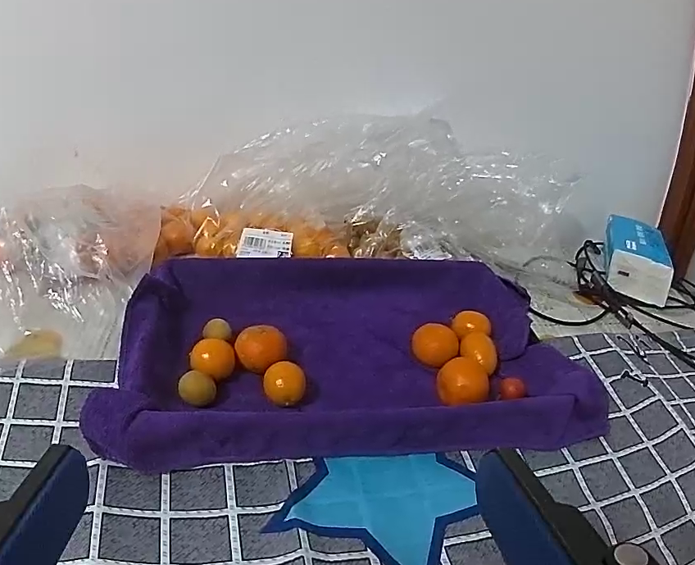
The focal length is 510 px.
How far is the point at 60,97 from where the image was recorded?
51.2 cm

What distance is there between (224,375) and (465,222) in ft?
1.119

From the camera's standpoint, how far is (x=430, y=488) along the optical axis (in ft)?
1.044

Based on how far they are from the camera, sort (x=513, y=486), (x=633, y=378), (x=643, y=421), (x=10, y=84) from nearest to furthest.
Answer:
(x=513, y=486) → (x=643, y=421) → (x=633, y=378) → (x=10, y=84)

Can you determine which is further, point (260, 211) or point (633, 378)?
point (260, 211)

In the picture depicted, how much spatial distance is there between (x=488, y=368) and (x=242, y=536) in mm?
237

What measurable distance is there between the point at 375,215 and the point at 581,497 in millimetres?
371

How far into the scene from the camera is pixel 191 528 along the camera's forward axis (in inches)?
10.56

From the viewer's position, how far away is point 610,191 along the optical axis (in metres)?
0.681

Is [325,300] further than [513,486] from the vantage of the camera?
Yes

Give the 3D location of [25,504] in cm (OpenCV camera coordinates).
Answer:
(-5.7, 4.0, 7.0)

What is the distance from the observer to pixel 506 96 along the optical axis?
594mm

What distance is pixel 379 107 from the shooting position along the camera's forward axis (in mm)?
583

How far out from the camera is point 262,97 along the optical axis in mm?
557

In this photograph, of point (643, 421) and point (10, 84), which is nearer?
point (643, 421)

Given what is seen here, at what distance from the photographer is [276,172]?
553 millimetres

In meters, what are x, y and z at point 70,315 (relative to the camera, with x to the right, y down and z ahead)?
(-0.248, 0.028, 0.404)

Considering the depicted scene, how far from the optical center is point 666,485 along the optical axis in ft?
1.045

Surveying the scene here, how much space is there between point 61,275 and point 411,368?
1.078ft

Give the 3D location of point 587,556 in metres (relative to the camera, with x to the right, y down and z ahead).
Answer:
(0.042, 0.045, 0.069)

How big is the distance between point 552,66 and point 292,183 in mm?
377

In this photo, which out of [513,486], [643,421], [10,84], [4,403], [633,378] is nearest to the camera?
[513,486]

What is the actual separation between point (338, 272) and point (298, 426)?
210 mm
